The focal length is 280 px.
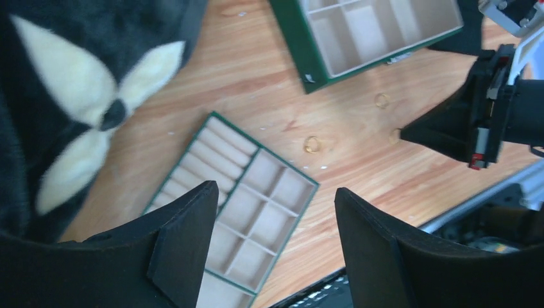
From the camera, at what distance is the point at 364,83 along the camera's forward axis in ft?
1.292

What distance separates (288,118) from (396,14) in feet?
0.781

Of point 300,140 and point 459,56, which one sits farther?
point 459,56

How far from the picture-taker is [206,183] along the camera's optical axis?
14.1 cm

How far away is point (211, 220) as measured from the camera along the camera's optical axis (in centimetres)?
13.7

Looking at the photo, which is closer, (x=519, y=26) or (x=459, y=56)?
(x=519, y=26)

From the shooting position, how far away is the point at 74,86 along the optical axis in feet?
0.549

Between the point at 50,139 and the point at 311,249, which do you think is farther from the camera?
the point at 311,249

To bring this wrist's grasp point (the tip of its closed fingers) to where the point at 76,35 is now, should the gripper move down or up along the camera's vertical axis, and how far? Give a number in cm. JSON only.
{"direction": "up", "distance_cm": 8.9}

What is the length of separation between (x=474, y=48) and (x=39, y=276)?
1.951 ft

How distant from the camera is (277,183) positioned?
33.3 centimetres

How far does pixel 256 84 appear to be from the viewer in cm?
34.2

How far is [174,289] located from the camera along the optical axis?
0.089 meters

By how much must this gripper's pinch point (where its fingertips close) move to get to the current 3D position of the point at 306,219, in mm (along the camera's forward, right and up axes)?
(210, 39, -62)

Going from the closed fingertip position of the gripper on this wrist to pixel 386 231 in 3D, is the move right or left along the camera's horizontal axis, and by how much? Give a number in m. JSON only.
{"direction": "right", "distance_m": 0.034}

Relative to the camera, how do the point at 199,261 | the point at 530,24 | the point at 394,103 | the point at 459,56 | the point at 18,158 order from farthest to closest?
the point at 459,56, the point at 394,103, the point at 530,24, the point at 18,158, the point at 199,261

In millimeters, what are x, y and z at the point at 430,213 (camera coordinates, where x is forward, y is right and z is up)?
(427, 238, -89)

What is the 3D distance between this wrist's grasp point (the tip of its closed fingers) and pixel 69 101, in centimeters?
13.8

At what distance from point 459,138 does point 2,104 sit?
35.2 cm

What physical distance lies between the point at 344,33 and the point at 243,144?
0.197 metres

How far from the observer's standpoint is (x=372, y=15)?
15.55 inches

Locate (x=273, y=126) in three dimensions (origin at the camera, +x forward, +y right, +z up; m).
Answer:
(0.348, -0.004, 0.038)

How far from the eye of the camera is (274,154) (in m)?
0.325

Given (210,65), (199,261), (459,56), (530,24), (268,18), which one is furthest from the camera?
(459,56)

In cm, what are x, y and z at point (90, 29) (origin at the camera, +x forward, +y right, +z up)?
(16.7, -11.4, 7.7)

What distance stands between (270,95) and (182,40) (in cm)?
13.1

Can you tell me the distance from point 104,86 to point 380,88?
348mm
